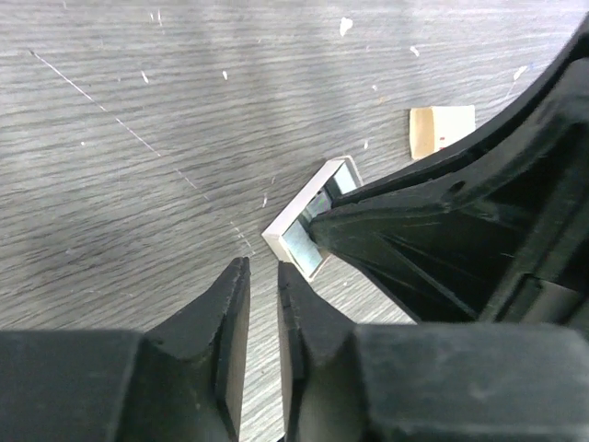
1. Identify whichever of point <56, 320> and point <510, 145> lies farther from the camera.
point <56, 320>
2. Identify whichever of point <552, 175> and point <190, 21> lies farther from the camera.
point <190, 21>
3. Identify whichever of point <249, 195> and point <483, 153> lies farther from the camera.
point <249, 195>
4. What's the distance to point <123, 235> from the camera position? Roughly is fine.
14 cm
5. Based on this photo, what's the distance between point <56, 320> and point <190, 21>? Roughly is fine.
12 cm
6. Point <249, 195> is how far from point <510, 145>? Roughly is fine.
10 cm
